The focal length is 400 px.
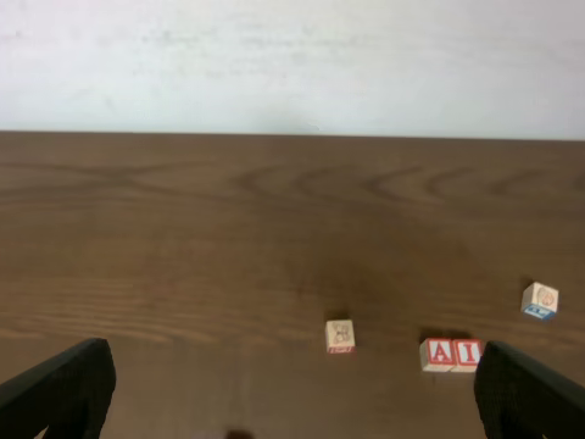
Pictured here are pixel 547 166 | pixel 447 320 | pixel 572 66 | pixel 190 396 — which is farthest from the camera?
pixel 547 166

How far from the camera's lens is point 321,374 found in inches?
18.32

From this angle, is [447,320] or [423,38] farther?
[423,38]

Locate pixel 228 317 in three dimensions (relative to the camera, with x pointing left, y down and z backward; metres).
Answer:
(0.081, 0.125, -0.502)

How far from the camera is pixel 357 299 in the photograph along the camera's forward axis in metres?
0.516

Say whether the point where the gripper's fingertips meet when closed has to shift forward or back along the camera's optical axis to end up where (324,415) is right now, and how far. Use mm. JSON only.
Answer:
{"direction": "forward", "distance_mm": 347}

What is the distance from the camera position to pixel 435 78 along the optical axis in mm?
612

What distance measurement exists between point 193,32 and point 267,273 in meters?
0.366

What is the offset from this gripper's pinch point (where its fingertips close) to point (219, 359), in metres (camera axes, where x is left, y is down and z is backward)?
(0.086, 0.134, -0.380)

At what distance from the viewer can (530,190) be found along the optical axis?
61.0 cm

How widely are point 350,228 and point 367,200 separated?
0.190ft

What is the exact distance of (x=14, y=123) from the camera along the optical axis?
724mm

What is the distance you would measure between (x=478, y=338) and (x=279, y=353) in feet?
0.809

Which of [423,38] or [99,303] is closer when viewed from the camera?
[99,303]

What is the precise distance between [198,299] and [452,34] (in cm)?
50.9

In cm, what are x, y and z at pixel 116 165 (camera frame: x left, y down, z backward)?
(28.5, -8.8, -63.8)

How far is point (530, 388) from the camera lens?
0.074 meters

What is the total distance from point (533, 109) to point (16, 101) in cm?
88.1

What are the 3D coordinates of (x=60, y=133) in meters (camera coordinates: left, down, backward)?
(0.401, -0.148, -0.678)

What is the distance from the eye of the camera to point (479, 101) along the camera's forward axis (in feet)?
2.104

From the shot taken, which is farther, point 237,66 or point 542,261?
point 237,66

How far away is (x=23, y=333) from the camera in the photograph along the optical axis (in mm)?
490

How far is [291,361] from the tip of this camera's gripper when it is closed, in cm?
40.2

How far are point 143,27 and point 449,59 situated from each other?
0.454 metres

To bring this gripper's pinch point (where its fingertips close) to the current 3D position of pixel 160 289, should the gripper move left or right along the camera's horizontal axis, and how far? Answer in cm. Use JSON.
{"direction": "left", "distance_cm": 17.4}

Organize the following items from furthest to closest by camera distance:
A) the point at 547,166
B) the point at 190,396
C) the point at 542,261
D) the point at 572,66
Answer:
1. the point at 547,166
2. the point at 572,66
3. the point at 542,261
4. the point at 190,396

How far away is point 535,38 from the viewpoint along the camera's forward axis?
0.556 meters
